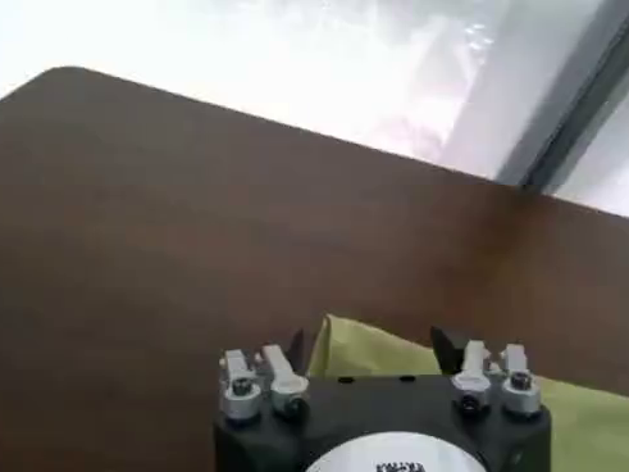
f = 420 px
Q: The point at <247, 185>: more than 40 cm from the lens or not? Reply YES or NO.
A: NO
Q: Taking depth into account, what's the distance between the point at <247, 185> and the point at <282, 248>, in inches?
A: About 2.7 in.
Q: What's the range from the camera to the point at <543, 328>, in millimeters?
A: That's 272 mm.
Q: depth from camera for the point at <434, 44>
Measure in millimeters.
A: The camera is 489 mm from the point at <434, 44>.
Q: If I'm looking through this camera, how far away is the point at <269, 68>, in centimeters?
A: It's about 52.8 cm away.
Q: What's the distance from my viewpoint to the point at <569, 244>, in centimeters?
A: Roughly 34.5 cm from the viewpoint.
